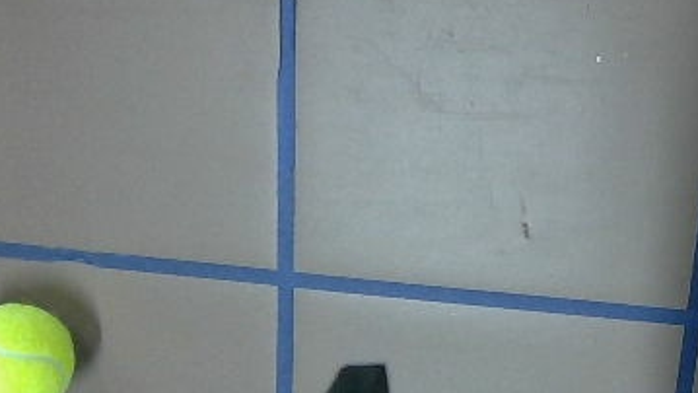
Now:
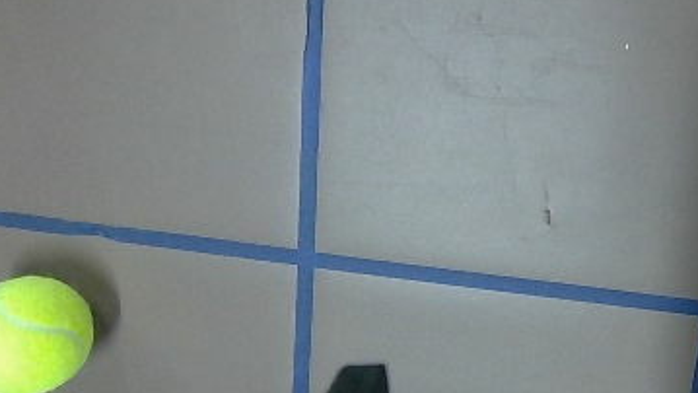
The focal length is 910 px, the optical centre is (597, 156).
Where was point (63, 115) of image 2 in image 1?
[39, 143]
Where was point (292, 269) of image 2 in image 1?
[273, 290]
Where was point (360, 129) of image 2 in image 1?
[336, 148]
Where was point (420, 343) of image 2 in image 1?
[402, 360]
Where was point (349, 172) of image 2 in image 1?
[326, 191]
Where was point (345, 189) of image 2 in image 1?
[322, 209]
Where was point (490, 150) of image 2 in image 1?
[466, 166]
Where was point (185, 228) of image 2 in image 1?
[164, 252]
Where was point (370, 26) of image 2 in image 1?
[343, 46]
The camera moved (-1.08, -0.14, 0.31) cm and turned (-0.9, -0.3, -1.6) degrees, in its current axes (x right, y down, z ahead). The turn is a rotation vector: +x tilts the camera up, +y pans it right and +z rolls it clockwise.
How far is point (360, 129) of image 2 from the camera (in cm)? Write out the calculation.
Same point in image 1: (336, 148)
Lens distortion: small
Corrected for the turn = (336, 148) rotated by (0.9, 0.3, 1.6) degrees = (342, 127)
Parallax in x = 342 - 360 = -18 px
Pixels from centre = 342 - 597 = -255 px
Depth = (focal length * move right - pixels from centre * move ahead) / parallax = (910 * (-1.08) - (-255) * 0.31) / (-18) = (-982.8 - (-79.05)) / (-18) = -903.75 / (-18) = 50.2 cm
